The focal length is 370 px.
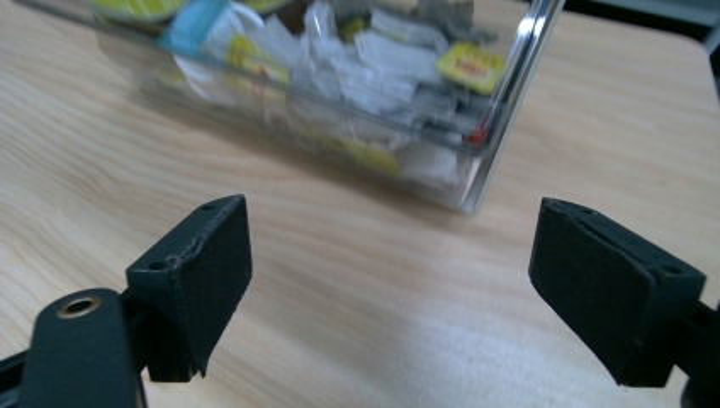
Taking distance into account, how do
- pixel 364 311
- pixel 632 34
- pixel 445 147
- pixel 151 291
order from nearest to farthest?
pixel 151 291
pixel 445 147
pixel 364 311
pixel 632 34

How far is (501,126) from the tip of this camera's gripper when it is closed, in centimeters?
5.8

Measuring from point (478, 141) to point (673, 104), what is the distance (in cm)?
26.5

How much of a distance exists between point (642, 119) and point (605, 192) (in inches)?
3.79

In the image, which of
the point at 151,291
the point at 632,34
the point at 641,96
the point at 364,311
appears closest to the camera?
the point at 151,291

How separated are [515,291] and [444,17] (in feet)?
0.471

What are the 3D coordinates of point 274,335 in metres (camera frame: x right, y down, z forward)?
(-0.037, 0.058, 0.162)

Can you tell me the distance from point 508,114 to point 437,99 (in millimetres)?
39

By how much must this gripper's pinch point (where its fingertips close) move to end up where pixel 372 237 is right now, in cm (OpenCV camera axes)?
(-0.2, 1.1, 8.4)

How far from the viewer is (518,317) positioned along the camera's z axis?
17.0cm

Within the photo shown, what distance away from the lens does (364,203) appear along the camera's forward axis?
0.211 metres

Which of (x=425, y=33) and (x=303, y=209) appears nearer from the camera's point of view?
(x=425, y=33)

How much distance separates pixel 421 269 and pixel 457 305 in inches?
0.94

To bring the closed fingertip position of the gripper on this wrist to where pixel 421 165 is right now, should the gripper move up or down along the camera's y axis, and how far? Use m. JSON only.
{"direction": "up", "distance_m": 0.025}

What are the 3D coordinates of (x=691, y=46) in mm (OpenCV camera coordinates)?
(314, -148, 347)

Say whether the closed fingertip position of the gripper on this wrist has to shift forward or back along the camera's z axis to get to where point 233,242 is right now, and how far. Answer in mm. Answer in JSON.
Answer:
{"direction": "back", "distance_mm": 23}

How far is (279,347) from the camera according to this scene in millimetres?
158

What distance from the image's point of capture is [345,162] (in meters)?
0.219

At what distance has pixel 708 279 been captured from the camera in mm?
186

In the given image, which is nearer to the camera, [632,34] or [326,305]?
[326,305]

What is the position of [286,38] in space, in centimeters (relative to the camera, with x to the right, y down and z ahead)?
(-3.4, -7.8, 17.3)

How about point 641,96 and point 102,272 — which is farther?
point 641,96

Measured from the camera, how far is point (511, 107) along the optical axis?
0.138 metres

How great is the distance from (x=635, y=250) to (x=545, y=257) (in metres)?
0.023

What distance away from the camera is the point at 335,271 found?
183 millimetres

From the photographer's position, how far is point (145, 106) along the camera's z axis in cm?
26.4

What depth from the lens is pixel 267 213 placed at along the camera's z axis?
20.5cm
